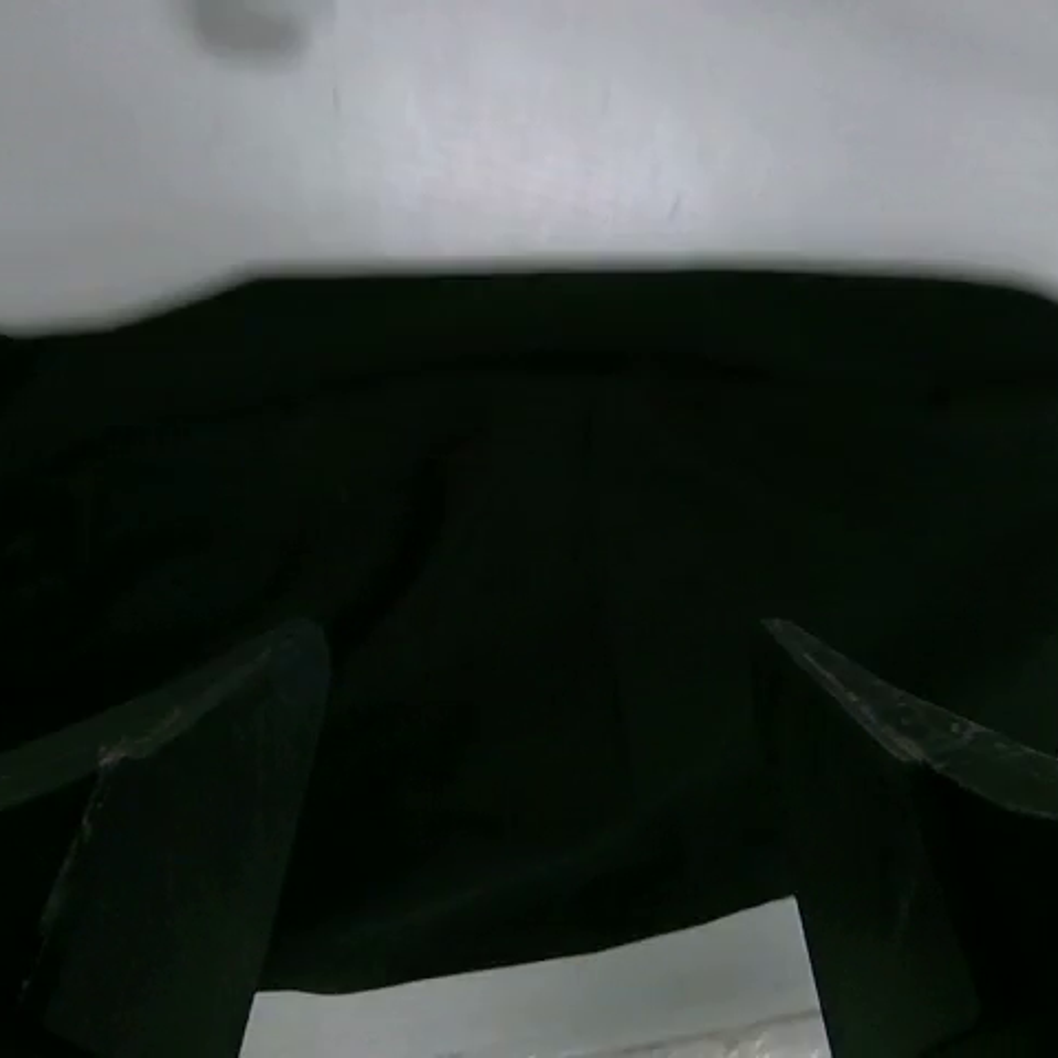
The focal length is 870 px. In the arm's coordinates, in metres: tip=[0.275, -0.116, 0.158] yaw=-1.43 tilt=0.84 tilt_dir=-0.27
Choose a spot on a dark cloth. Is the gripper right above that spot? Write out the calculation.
Dark cloth: pixel (541, 494)
Where the gripper would land: (391, 548)
Offset right in the image ≈ 0.048 m
Offset up in the image ≈ 0.013 m
Image right, in the arm's axes = (cos(yaw), sin(yaw)) = (cos(-1.43), sin(-1.43)) = (0.140, -0.990)
Image up, in the arm's axes = (-sin(yaw), cos(yaw)) = (0.990, 0.140)
Move = offset right · image right + offset up · image up = 0.048 · (0.140, -0.990) + 0.013 · (0.990, 0.140) = (0.020, -0.046) m
New position = tip + move = (0.275, -0.116) + (0.020, -0.046) = (0.295, -0.162) m
Distance to move = √(0.020² + (-0.046)²) = 0.050 m
Lined up (within 0.02 m)? 0.050 ≥ 0.02, so no
